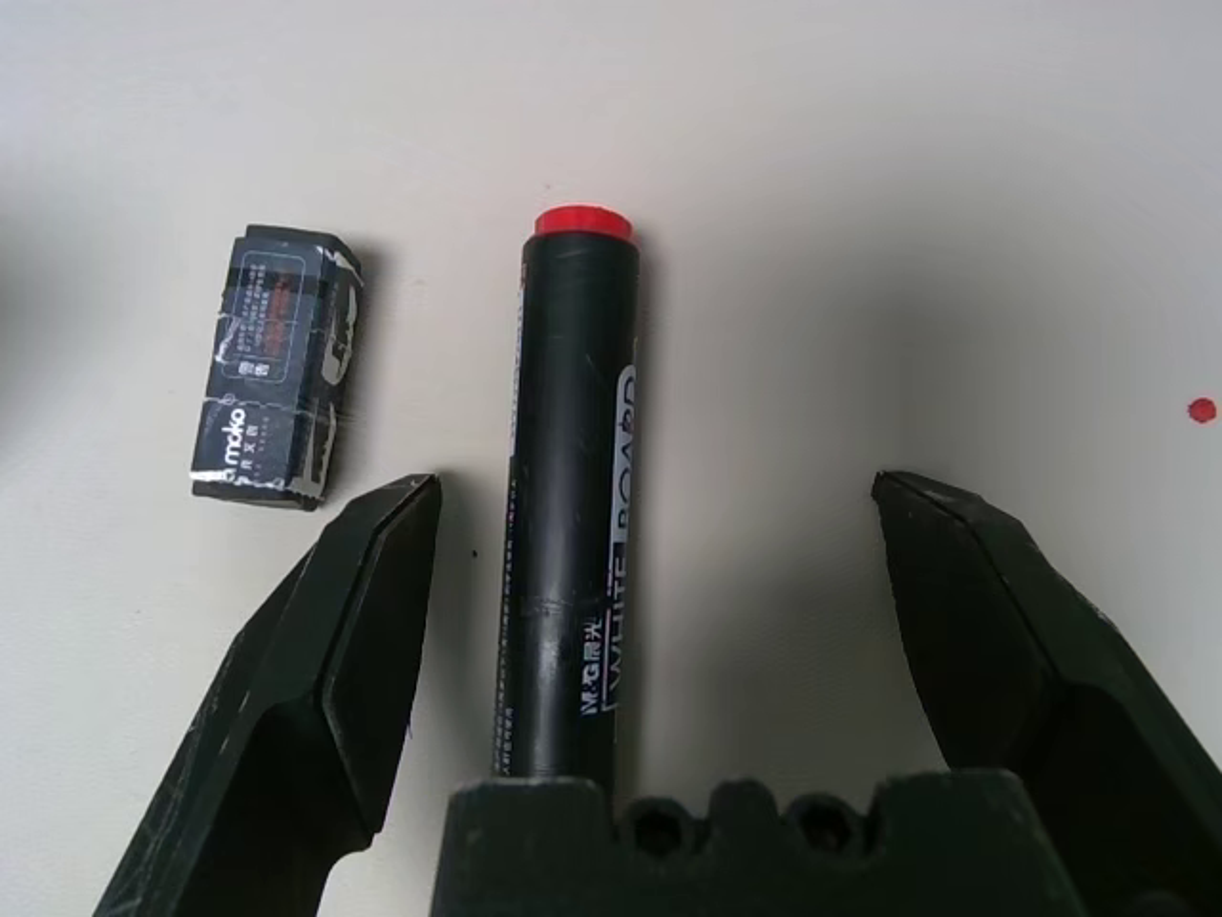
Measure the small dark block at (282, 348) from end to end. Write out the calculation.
Actual span ≈ 4.3 cm
Endpoints: (255, 504), (304, 231)
Span in pixels = sqrt((304 - 255)^2 + (504 - 231)^2) = 277 px
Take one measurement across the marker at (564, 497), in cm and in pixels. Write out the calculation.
Actual span ≈ 1.8 cm
Endpoints: (509, 494), (629, 501)
Span in pixels = sqrt((629 - 509)^2 + (501 - 494)^2) = 120 px
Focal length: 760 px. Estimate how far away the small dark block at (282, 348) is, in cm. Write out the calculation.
Distance from the camera = focal length * actual span / span in pixels = 760 * 4.3 / 277 = 11.8 cm
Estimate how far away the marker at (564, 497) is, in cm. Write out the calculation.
Distance from the camera = focal length * actual span / span in pixels = 760 * 1.8 / 120 = 11.4 cm
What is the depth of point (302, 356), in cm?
11.6
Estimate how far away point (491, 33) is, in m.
0.13
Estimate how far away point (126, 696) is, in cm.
12.0
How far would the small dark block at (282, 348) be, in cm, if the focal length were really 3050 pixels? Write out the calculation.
Distance from the camera = focal length * actual span / span in pixels = 3050 * 4.3 / 277 = 47.3 cm
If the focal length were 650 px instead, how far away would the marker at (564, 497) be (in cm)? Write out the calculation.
Distance from the camera = focal length * actual span / span in pixels = 650 * 1.8 / 120 = 9.8 cm
